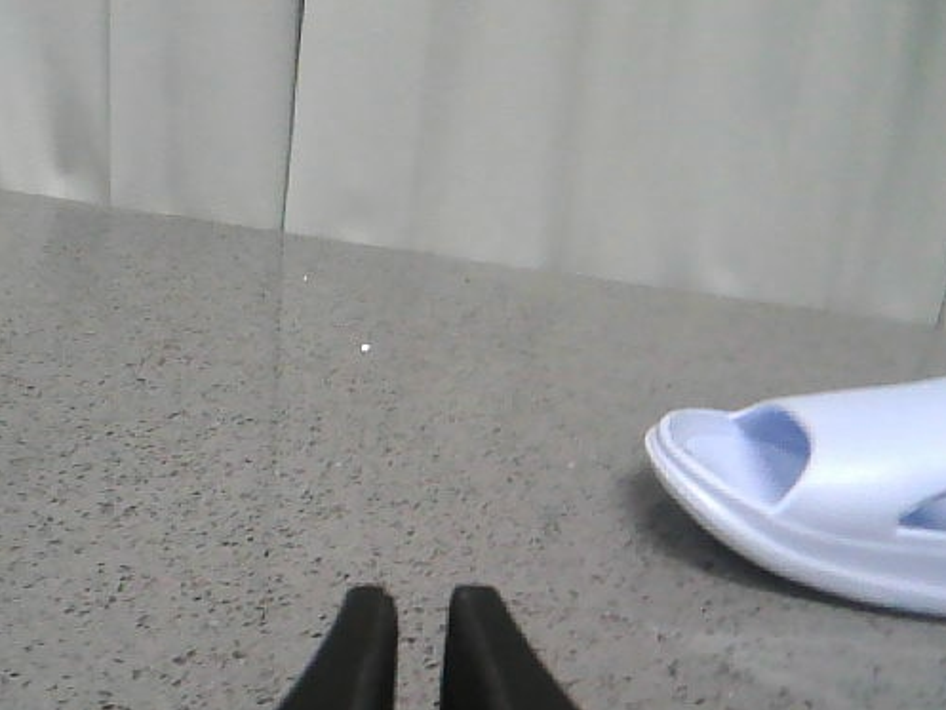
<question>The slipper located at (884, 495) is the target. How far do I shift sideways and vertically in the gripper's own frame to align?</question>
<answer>right by 0.147 m and down by 0.064 m</answer>
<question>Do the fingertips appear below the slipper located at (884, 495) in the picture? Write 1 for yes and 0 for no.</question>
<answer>1</answer>
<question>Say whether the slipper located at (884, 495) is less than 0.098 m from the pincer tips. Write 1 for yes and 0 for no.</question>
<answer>0</answer>
